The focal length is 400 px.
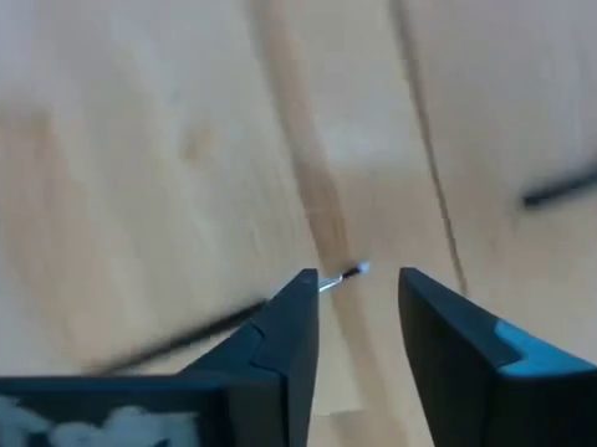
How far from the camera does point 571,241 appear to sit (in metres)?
0.121

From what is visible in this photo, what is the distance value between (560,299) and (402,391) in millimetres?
65

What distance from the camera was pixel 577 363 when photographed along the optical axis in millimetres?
58

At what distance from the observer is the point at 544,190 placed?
0.393ft

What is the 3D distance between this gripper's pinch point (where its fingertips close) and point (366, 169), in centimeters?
4.4

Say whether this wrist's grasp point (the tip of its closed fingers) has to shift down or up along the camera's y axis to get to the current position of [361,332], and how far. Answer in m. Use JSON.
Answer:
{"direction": "down", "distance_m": 0.023}

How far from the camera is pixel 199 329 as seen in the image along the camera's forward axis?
0.556 feet

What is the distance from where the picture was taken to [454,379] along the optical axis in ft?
0.232

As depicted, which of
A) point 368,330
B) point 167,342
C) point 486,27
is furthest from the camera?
point 167,342

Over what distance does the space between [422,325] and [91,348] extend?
0.162 metres

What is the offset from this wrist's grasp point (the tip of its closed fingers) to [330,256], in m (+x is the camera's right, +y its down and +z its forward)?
(-0.007, -0.006, 0.037)

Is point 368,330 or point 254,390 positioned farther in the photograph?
point 368,330

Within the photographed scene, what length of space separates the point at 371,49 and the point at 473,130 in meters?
0.041

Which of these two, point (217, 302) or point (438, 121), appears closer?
point (438, 121)

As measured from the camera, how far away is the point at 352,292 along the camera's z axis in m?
0.146

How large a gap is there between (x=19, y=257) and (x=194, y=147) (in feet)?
0.337

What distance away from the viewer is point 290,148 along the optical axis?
140mm

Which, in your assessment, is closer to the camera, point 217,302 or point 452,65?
point 452,65

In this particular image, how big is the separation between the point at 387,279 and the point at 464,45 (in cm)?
7.9

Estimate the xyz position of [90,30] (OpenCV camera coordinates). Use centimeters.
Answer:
(-7.5, -7.0, 15.0)

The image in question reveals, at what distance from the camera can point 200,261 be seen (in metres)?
0.161

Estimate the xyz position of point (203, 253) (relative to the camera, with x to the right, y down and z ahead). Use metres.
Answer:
(-0.036, 0.012, 0.160)

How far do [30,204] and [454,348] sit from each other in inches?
7.06

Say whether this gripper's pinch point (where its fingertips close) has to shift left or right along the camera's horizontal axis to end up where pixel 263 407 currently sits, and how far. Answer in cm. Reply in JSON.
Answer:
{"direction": "left", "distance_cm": 2.2}

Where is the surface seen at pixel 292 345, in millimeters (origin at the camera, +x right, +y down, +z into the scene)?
(-1, 20, 66)

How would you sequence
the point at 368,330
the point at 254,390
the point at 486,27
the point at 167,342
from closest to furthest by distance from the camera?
1. the point at 254,390
2. the point at 486,27
3. the point at 368,330
4. the point at 167,342

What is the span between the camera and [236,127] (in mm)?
143
